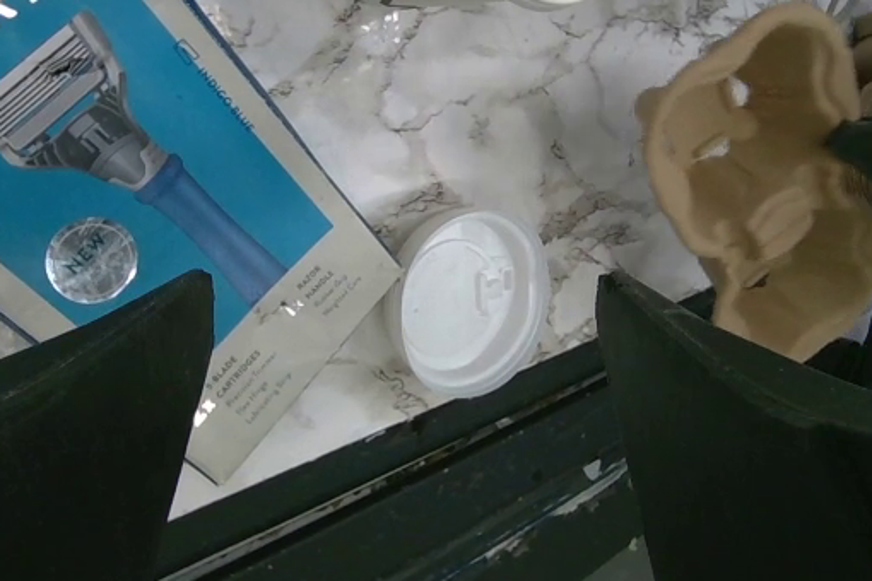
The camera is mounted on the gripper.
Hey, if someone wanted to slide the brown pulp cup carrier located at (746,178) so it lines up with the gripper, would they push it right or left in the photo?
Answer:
left
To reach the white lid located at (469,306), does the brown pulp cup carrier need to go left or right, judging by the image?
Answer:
left
